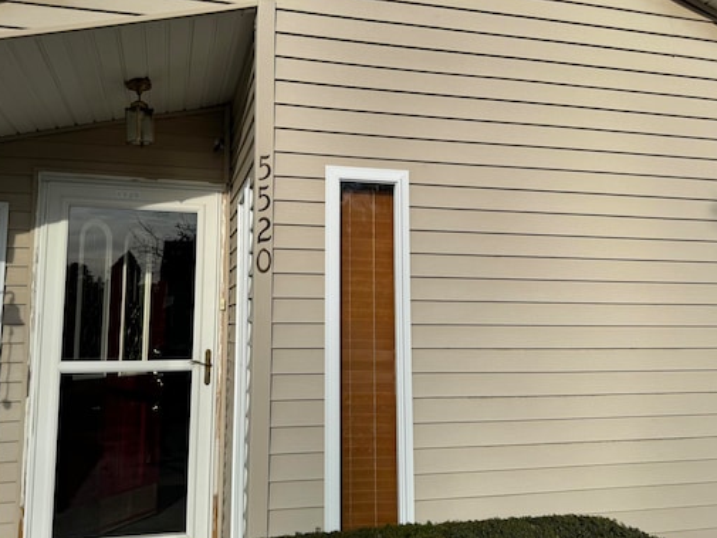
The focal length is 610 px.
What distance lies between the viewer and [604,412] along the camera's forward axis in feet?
9.54

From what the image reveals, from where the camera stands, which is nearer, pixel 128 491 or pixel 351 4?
pixel 351 4

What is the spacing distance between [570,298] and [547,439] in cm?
65

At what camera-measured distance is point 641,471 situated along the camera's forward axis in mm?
2951

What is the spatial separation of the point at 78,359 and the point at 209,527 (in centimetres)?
114

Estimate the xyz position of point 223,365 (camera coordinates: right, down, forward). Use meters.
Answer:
(-0.75, 0.53, 3.31)

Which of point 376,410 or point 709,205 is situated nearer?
point 376,410

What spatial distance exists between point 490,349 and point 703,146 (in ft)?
5.21

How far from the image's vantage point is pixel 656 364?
3.02 meters

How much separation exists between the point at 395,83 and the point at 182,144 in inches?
52.6

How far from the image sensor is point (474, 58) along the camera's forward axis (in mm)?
2857

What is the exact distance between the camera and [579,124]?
118 inches

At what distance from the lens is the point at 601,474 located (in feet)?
9.43

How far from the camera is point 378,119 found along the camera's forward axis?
8.79ft

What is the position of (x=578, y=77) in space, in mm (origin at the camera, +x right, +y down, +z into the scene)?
(1073, -939, 3015)

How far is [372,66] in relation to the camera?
2694 millimetres

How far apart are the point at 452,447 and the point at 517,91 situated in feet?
5.48

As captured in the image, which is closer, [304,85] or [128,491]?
[304,85]

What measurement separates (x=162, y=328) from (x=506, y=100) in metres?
2.15

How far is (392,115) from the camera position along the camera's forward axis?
270 cm

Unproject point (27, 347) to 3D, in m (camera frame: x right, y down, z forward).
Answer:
(-1.73, 0.41, 3.07)
